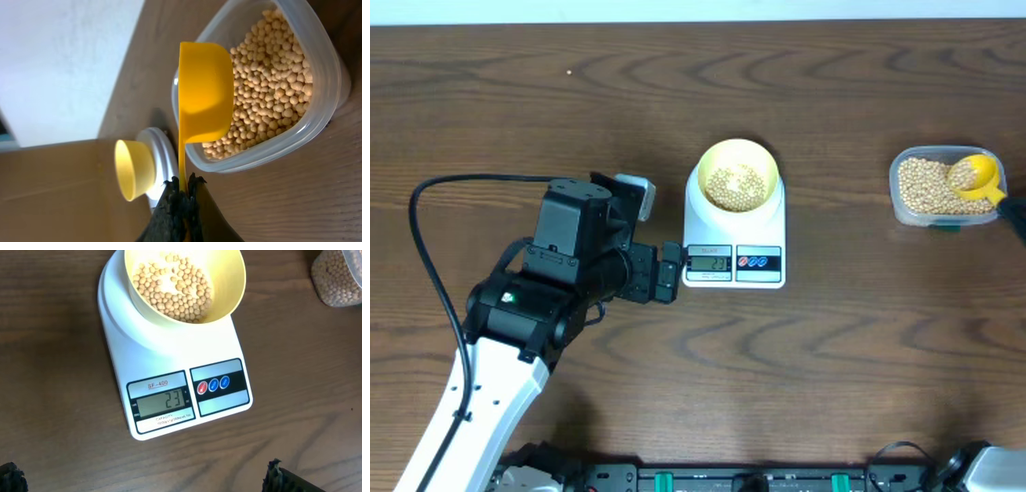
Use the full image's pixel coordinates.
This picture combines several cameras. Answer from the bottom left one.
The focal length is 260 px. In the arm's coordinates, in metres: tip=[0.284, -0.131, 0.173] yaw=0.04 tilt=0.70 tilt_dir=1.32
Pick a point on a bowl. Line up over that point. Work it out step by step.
Bowl: at (230, 281)
Spot straight below the gripper: (105, 459)
Gap right in the picture ≈ 0.113 m
Gap up in the picture ≈ 0.178 m
Picture right, in the arm's axes = (cos(yaw), sin(yaw)) = (cos(0.04), sin(0.04)) = (0.999, 0.040)
Picture up, in the arm's axes = (-sin(yaw), cos(yaw)) = (-0.040, 0.999)
Move = gap right × picture right + gap up × picture up = 0.113 × (0.999, 0.040) + 0.178 × (-0.040, 0.999) = (0.106, 0.182) m
Target = tip + move = (0.284, -0.131) + (0.106, 0.182) = (0.390, 0.051) m
Distance to move = √(0.106² + 0.182²) = 0.211 m
Lined up to begin with (within 0.02 m)? 0.211 ≥ 0.02, so no
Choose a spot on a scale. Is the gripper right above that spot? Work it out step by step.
Scale: at (120, 344)
Spot straight below the gripper: (105, 459)
Gap right in the picture ≈ 0.010 m
Gap up in the picture ≈ 0.119 m
Picture right, in the arm's axes = (cos(yaw), sin(yaw)) = (cos(0.04), sin(0.04)) = (0.999, 0.040)
Picture up, in the arm's axes = (-sin(yaw), cos(yaw)) = (-0.040, 0.999)
Move = gap right × picture right + gap up × picture up = 0.010 × (0.999, 0.040) + 0.119 × (-0.040, 0.999) = (0.005, 0.119) m
Target = tip + move = (0.284, -0.131) + (0.005, 0.119) = (0.289, -0.012) m
Distance to move = √(0.005² + 0.119²) = 0.119 m
Lined up (within 0.02 m)? 0.119 ≥ 0.02, so no
